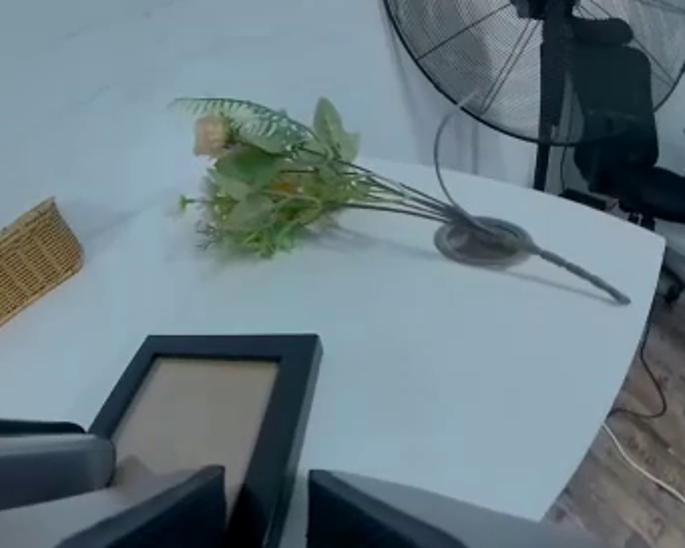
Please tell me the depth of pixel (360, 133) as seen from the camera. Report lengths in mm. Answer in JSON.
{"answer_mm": 678}
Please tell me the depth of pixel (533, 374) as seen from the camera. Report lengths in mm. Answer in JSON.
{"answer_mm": 123}
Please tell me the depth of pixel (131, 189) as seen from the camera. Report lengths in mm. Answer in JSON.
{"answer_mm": 427}
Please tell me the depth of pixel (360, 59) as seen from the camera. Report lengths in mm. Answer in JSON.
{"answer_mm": 604}
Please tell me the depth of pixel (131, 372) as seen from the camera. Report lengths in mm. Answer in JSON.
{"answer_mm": 136}
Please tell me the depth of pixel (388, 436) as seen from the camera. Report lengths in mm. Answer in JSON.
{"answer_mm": 110}
